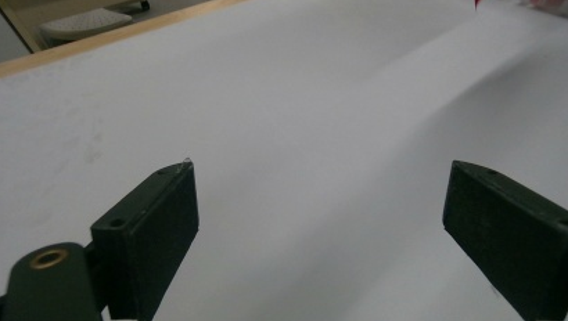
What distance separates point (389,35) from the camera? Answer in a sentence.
It's 0.341 metres away.
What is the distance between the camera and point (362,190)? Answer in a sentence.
I'd estimate 0.201 metres.
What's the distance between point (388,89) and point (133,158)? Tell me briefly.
Close to 0.225 metres.
